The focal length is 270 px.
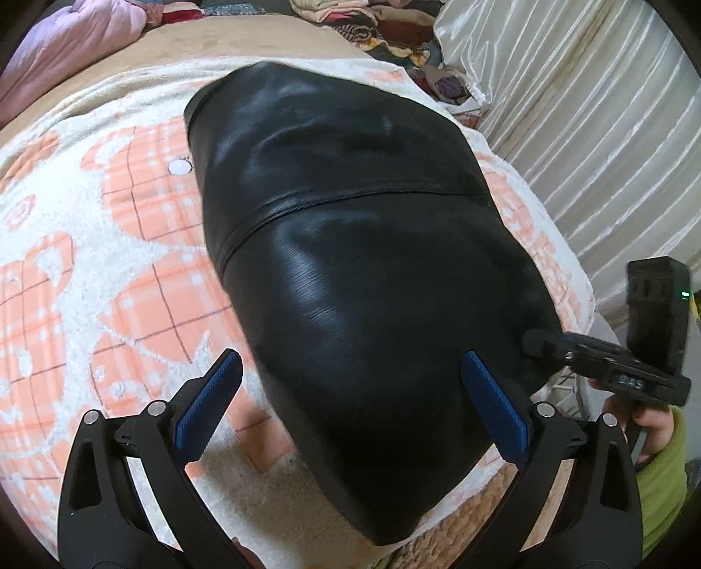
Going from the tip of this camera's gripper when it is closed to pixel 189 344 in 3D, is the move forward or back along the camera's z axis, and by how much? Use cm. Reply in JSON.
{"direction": "forward", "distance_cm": 3.2}

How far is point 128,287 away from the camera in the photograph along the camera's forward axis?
16.1cm

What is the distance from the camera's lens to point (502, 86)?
1151 millimetres

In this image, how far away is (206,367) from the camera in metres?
0.159

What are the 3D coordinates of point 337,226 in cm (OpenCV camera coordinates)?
(-0.5, -2.1, 10.3)

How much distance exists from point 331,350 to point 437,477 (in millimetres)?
74

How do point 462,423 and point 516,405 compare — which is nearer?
point 516,405

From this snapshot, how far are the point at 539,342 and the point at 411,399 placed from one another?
9.9 centimetres

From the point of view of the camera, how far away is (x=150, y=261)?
0.585ft

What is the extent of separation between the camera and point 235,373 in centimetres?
10.2

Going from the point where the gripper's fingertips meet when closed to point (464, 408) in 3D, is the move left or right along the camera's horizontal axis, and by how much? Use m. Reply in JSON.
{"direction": "right", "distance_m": 0.048}

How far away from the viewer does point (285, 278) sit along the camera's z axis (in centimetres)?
9.9

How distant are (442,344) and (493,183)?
394 mm

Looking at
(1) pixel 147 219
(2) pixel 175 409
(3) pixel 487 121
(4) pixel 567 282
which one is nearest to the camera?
(2) pixel 175 409

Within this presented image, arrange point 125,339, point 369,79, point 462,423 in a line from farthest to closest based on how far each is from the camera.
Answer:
point 369,79
point 125,339
point 462,423

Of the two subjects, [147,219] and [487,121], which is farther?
[487,121]

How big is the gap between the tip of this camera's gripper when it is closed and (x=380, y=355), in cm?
4.3

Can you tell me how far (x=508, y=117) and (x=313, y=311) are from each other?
5.809 feet

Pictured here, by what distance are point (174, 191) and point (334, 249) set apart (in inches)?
8.67

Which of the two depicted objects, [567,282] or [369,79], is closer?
[567,282]

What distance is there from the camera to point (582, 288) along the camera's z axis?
37.8cm

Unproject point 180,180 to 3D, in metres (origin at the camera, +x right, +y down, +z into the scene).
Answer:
(-0.176, -0.105, 0.226)

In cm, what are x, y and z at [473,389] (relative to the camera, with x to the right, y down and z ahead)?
(4.7, 4.1, 8.9)

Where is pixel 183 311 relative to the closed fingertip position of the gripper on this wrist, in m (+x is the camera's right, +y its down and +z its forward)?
(-0.123, -0.012, 0.041)

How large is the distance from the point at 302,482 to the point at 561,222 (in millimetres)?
1698

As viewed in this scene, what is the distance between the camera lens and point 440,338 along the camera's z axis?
0.100m

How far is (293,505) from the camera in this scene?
132 millimetres
